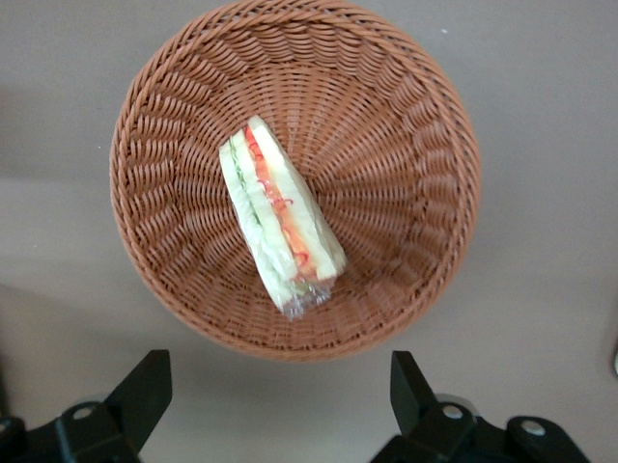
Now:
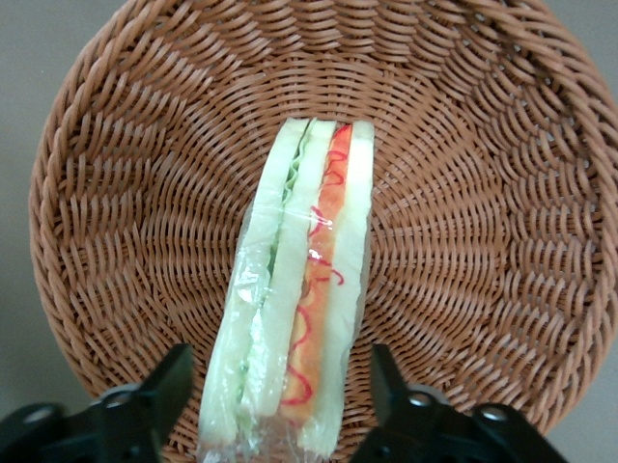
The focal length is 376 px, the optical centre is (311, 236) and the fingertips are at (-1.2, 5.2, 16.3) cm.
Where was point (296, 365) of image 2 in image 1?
[294, 250]
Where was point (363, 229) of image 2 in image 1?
[285, 170]
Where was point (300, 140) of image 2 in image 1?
[232, 153]
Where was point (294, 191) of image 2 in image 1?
[245, 180]
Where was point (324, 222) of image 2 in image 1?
[266, 182]
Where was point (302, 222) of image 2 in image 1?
[257, 191]
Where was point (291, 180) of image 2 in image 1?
[240, 176]
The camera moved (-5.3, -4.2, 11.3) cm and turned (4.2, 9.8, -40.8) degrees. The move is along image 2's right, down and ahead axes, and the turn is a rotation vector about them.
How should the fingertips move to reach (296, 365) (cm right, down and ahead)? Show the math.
Same point in image 1: (294, 250)
Lens distortion: small
Without the rotation = (294, 250) rotated by (-4.2, -9.8, 40.8) degrees = (219, 239)
Shift in y = 239 - 365 = -126 px
Pixels from centre = 239 - 236 = 3 px
Depth = (focal length · move down - pixels from centre · move ahead) / shift = (376 · (-4.2) - 3 · 11.3) / (-126) = (-1579.2 - 33.9) / (-126) = -1613.1 / (-126) = 12.8 cm
Right of the camera = (x - centre x) · depth / focal length = (296 - 311) · 12.8 / 376 = -0.5 cm
Down from the camera = (y - centre y) · depth / focal length = (365 - 236) · 12.8 / 376 = 4.4 cm
Offset = (right, down, depth) - fingertips = (-0.5, 4.4, 12.8) - (-1.2, 5.2, 16.3) = (0.7, -0.8, -3.5) cm
If I closed now, would that point be between the fingertips? maybe
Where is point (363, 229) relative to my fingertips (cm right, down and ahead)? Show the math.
Same point in image 1: (285, 170)
Lens distortion: small
Without the rotation = (285, 170) rotated by (-4.2, -9.8, 40.8) degrees = (266, 172)
Shift in x = 266 - 363 = -97 px
Pixels from centre = 266 - 311 = -45 px
Depth = (focal length · move right - pixels from centre · move ahead) / shift = (376 · (-5.3) - (-45) · 11.3) / (-97) = (-1992.8 - (-508.5)) / (-97) = -1484.3 / (-97) = 15.3 cm
Right of the camera = (x - centre x) · depth / focal length = (363 - 311) · 15.3 / 376 = 2.1 cm
Down from the camera = (y - centre y) · depth / focal length = (229 - 236) · 15.3 / 376 = -0.3 cm
Offset = (right, down, depth) - fingertips = (2.1, -0.3, 15.3) - (-1.2, 5.2, 16.3) = (3.3, -5.5, -1.0) cm
If I closed now, would that point be between the fingertips? no
